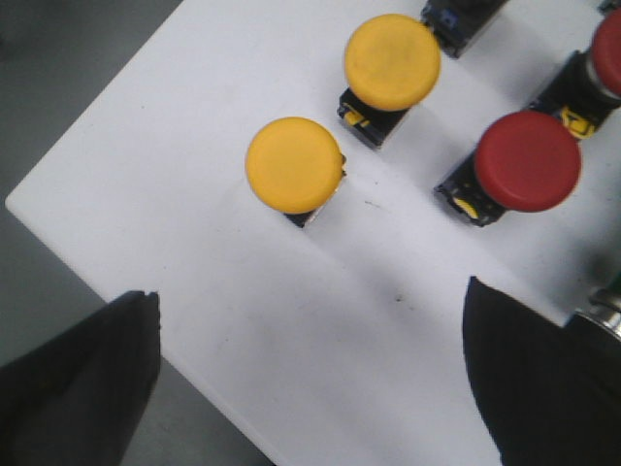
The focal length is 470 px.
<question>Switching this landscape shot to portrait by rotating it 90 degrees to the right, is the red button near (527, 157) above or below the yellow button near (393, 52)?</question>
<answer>Below.</answer>
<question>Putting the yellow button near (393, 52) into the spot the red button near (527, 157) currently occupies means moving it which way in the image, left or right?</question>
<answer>Right.</answer>
